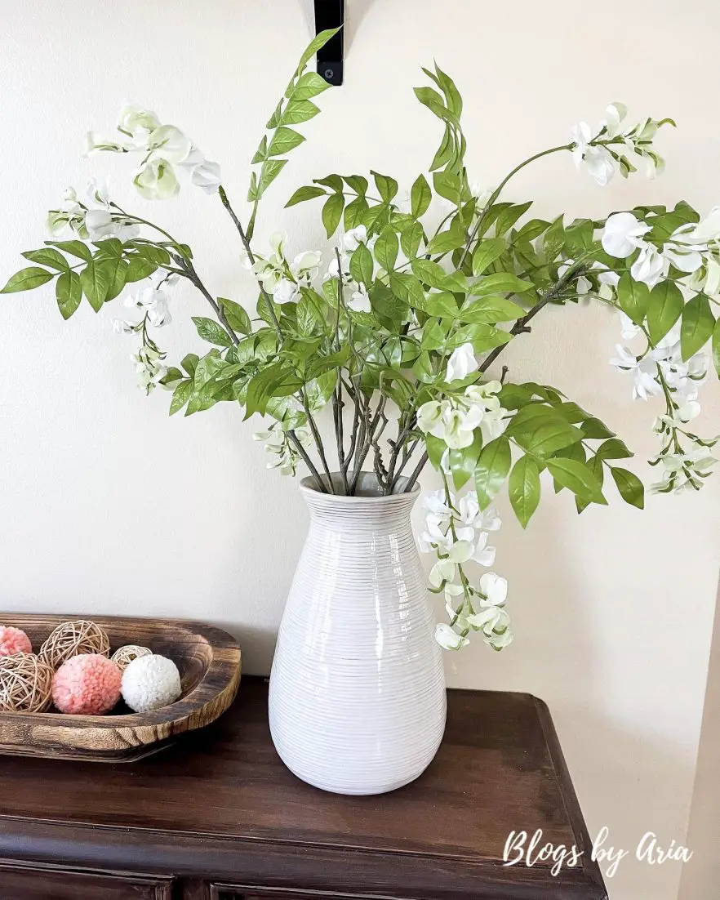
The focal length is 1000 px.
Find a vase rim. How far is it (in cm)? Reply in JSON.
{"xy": [363, 486], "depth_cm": 98.4}
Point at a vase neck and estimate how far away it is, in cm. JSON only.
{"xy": [360, 505], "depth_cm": 89.9}
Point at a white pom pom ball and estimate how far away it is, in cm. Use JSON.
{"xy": [150, 683], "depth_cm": 99.4}
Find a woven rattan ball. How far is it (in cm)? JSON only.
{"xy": [73, 642], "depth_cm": 106.9}
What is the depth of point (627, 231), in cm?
74.7
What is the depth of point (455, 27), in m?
1.026
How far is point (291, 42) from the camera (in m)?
1.035
